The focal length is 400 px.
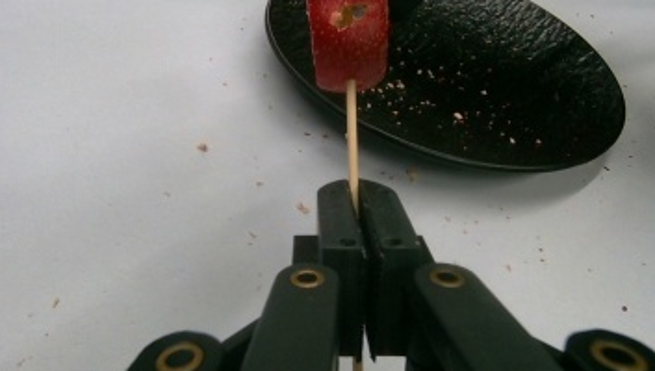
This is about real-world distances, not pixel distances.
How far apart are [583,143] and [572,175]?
21 millimetres

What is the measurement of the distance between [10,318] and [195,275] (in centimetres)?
5.8

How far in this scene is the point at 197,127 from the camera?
7.42 inches

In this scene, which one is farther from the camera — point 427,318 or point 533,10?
point 533,10

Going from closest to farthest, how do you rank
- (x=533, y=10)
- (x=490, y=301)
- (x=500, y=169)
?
(x=490, y=301) → (x=500, y=169) → (x=533, y=10)

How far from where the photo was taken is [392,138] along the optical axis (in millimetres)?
172

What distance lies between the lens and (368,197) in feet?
0.321

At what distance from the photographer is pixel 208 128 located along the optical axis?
0.621 ft

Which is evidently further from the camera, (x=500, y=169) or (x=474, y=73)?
(x=474, y=73)

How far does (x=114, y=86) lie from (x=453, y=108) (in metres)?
0.175

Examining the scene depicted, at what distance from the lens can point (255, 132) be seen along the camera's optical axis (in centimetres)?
19.3

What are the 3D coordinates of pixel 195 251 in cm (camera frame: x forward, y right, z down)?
(14.8, -4.9, 2.5)

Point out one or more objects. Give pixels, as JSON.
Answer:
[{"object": "thin wooden skewer", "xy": [351, 134]}]

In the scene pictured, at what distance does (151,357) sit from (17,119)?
0.170 meters

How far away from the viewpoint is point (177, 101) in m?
0.198

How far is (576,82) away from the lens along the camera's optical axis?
24.5 cm

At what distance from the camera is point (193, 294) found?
138mm

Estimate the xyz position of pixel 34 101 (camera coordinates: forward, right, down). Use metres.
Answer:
(0.181, -0.136, -0.039)
